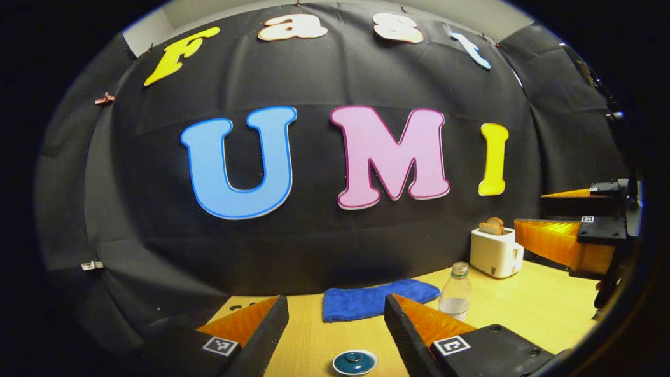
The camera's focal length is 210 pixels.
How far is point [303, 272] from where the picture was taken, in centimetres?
56.0 centimetres
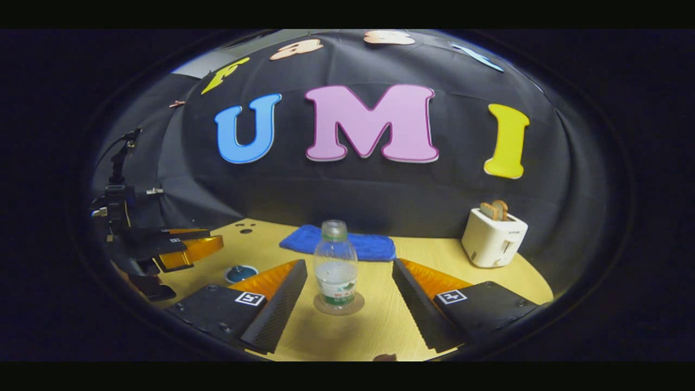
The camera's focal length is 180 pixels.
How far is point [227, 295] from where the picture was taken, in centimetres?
7.1 centimetres
